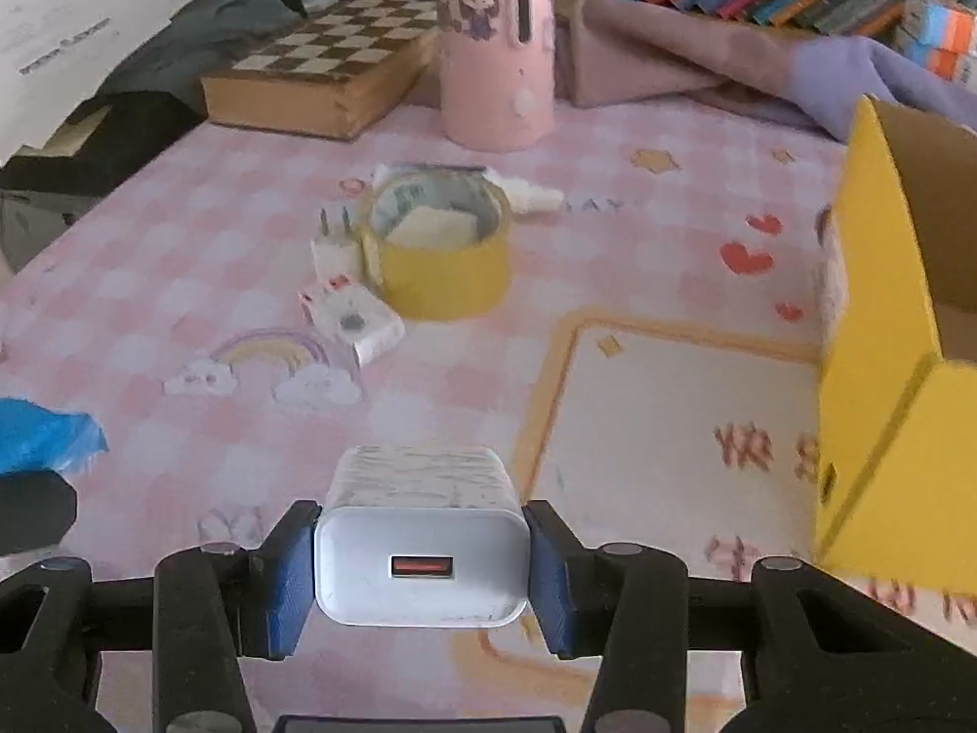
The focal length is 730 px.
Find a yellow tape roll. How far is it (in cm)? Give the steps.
Position in the image: (417, 282)
Opposite edges: (363, 246), (509, 244)
Size in the image = sqrt((509 - 363)^2 + (246 - 244)^2) = 146 px
Actual size: about 7.5 cm
Depth = focal length * actual size / size in the image = 730 * 7.5 / 146 = 37.5 cm
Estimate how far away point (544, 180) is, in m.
0.488
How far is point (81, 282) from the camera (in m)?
0.440
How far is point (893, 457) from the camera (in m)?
0.205
